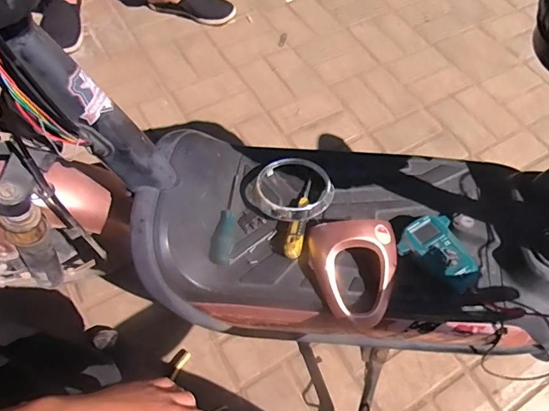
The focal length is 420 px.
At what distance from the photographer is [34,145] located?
0.49 metres

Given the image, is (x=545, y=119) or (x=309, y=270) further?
(x=545, y=119)

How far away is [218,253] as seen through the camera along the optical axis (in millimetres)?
560

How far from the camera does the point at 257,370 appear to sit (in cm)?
79.7

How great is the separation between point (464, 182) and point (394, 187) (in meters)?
0.10

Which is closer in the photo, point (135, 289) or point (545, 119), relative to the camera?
point (135, 289)

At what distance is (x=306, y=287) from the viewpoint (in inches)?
21.82

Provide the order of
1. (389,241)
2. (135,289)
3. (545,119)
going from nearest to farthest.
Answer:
(389,241), (135,289), (545,119)

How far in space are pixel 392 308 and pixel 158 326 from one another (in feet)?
1.66

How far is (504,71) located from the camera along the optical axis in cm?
123.1

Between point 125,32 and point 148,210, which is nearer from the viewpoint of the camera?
point 148,210

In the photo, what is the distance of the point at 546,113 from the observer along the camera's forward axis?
1145 mm

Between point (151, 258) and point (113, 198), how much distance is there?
163 millimetres

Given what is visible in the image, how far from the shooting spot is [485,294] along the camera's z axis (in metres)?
0.53

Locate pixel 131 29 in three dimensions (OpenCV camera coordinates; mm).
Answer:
(-438, -542, 1356)

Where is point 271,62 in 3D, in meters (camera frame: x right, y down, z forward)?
(-0.006, -0.417, 1.255)

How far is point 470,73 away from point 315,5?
21.53 inches

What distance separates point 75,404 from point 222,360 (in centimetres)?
51.1

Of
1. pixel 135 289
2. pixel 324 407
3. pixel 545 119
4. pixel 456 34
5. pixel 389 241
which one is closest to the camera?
pixel 389 241

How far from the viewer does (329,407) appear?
0.77 metres

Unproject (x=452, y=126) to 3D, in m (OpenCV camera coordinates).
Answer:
(0.481, -0.212, 1.120)

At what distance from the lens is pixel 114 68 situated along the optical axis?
129.3cm

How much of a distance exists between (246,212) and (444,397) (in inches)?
20.98
